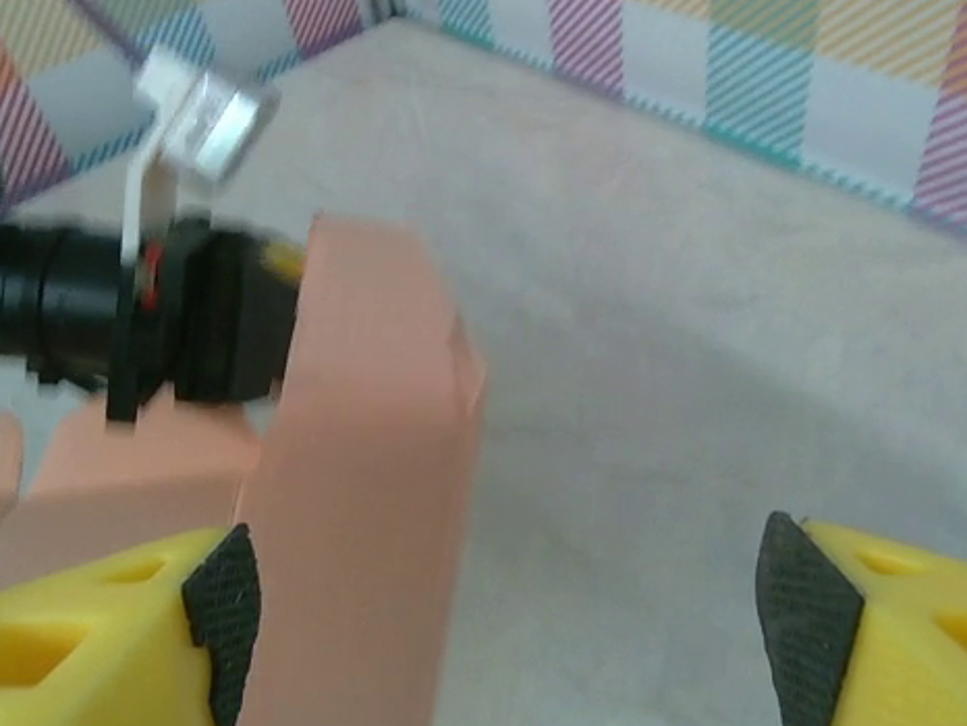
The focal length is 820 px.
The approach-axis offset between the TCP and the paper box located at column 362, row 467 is 5 centimetres.
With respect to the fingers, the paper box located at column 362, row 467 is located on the left.
